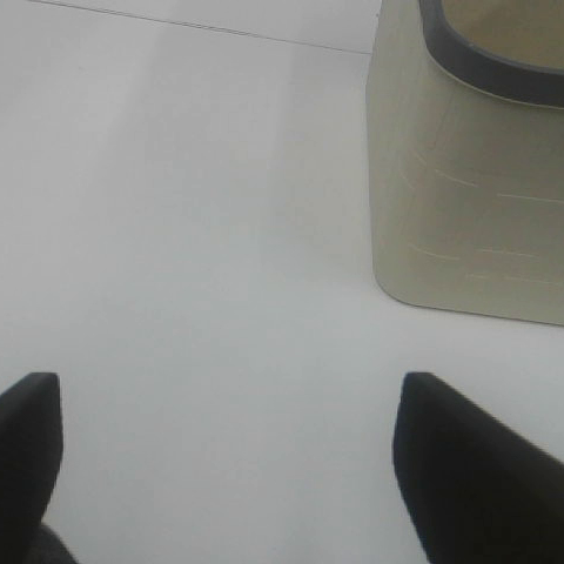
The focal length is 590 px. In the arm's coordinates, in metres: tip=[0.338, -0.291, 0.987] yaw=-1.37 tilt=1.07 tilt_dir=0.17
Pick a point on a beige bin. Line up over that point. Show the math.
Beige bin: at (488, 176)
Going straight down, the gripper lands: below the picture
Error right in the picture ≈ 0.159 m
Error up in the picture ≈ 0.199 m
Picture right, in the arm's axes = (cos(yaw), sin(yaw)) = (cos(-1.37), sin(-1.37)) = (0.199, -0.980)
Picture up, in the arm's axes = (-sin(yaw), cos(yaw)) = (0.980, 0.199)
Move = error right · picture right + error up · picture up = 0.159 · (0.199, -0.980) + 0.199 · (0.980, 0.199) = (0.227, -0.116) m
Target = tip + move = (0.338, -0.291) + (0.227, -0.116) = (0.565, -0.407) m
Length of the move = √(0.227² + (-0.116)²) = 0.255 m
Lined up before moving (within 0.02 m)? 0.255 ≥ 0.02, so no
